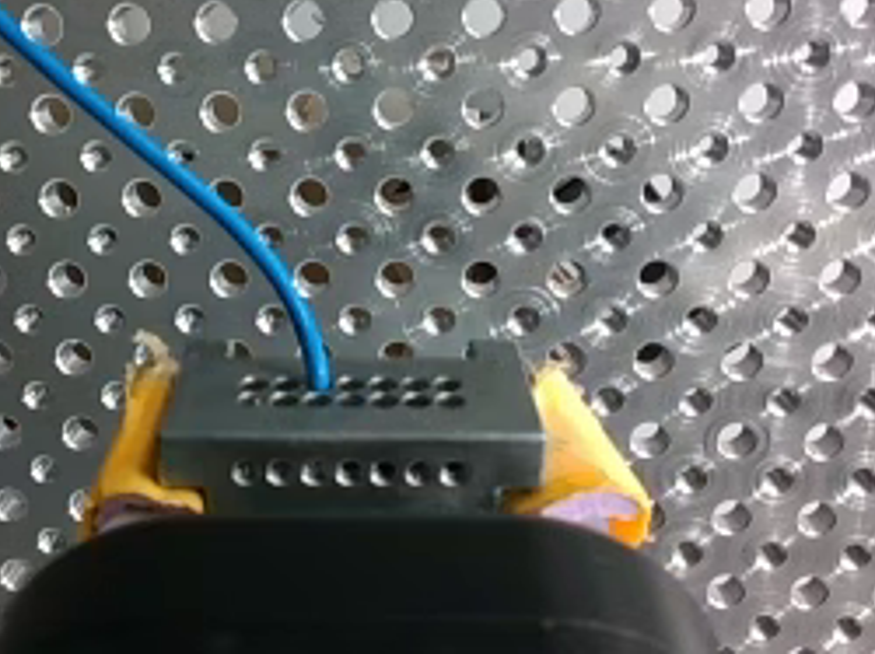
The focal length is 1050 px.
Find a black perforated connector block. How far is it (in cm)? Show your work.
Location: (418, 438)
Edges: (162, 428), (540, 428)
Size in pixels = 540 - 162 = 378 px
Real size ≈ 4.0 cm
Distance from the camera = focal length × real size / size in pixels = 1050 × 4.0 / 378 = 11.1 cm
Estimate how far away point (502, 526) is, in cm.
8.3
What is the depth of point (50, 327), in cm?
25.9
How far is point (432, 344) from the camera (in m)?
0.252
